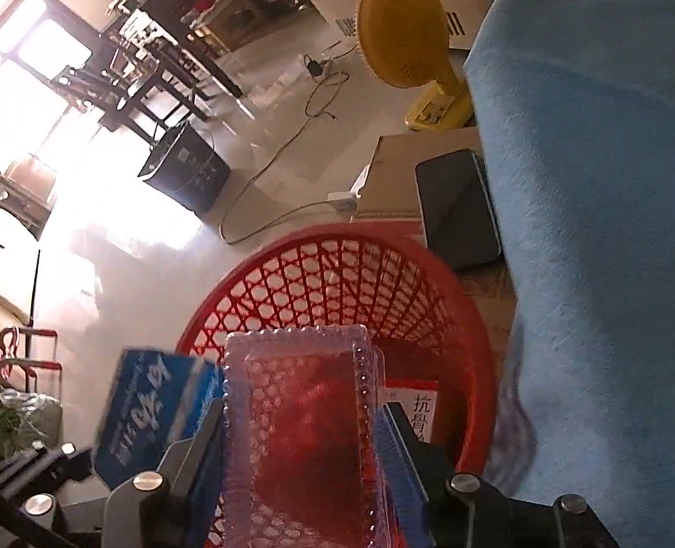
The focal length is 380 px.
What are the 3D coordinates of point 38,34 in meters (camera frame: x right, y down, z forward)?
(-3.530, -3.135, 2.921)

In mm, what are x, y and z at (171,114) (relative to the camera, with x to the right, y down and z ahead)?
(-1068, -1090, 2214)

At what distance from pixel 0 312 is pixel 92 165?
1958 millimetres

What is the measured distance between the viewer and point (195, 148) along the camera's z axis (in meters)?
1.367

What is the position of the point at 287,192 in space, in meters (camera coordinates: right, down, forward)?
(-0.163, -0.275, 1.256)

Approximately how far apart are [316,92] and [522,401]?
5.269 feet

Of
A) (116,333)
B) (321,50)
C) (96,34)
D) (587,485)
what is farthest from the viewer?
(96,34)

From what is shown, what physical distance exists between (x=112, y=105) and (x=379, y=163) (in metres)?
2.236

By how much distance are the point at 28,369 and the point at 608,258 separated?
298.4 centimetres

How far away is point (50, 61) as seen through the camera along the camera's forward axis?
320.8 cm

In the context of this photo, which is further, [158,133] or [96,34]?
[96,34]

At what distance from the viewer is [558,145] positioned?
0.123m

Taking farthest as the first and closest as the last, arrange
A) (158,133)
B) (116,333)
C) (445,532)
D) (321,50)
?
(158,133), (321,50), (116,333), (445,532)

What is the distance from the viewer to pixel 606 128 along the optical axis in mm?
110

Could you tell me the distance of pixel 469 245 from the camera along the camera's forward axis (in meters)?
0.316

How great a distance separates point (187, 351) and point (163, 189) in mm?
1317

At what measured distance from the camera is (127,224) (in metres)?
2.004

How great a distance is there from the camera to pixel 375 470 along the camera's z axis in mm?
104

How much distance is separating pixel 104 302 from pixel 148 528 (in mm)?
2055

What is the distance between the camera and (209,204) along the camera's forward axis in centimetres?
148.9

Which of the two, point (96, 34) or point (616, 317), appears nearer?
point (616, 317)

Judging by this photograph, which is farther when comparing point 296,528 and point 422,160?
point 422,160

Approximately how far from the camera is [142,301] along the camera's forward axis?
148.5 cm
